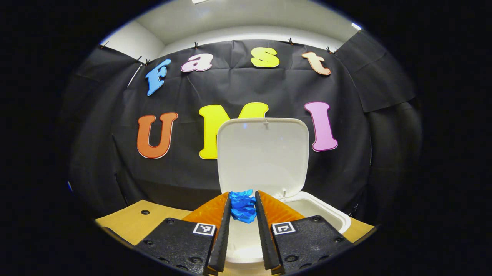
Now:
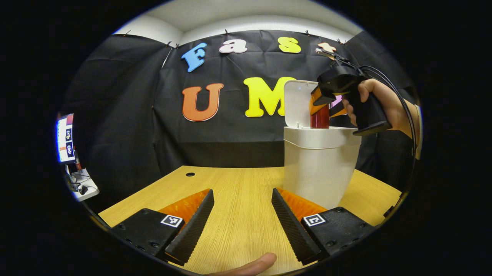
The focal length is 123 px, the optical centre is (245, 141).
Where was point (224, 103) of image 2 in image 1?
[177, 138]
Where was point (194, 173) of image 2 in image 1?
[149, 211]
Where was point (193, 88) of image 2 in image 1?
[148, 117]
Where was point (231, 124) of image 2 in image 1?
[183, 166]
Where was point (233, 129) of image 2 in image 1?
[185, 171]
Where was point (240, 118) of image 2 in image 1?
[194, 159]
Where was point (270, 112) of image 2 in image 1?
hidden
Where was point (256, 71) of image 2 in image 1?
[216, 95]
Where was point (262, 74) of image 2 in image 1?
[224, 100]
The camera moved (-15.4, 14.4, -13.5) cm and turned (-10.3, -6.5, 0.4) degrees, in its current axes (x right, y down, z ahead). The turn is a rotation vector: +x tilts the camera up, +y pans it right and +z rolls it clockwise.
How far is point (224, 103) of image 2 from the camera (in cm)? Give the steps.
In image 1: (177, 138)
Lens distortion: too large to triangulate
Depth by eye ≈ 69.8 cm
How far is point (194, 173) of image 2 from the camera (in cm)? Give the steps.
In image 1: (149, 211)
Lens distortion: too large to triangulate
Depth by eye ≈ 60.8 cm
